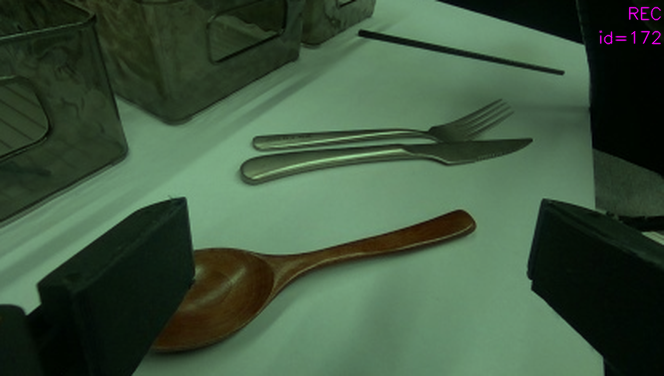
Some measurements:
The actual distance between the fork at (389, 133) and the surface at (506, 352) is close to 155 millimetres.
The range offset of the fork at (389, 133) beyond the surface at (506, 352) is 100 millimetres.
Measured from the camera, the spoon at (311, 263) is 162 millimetres away.
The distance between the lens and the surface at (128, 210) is 176 millimetres.
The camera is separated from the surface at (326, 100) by 280 millimetres.
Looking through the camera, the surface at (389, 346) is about 148 millimetres away.
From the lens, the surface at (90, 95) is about 165 millimetres away.
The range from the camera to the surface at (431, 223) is 195 millimetres.
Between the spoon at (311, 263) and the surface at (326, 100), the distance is 159 millimetres.
